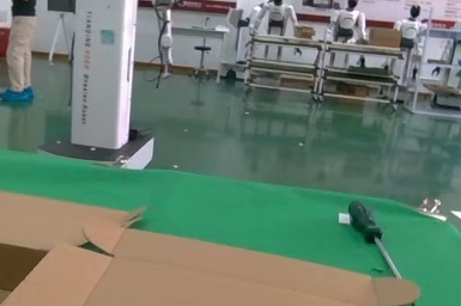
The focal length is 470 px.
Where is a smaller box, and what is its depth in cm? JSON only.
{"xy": [383, 36], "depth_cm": 593.7}
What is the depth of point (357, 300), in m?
0.403
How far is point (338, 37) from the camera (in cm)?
619.0
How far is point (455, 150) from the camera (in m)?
4.315
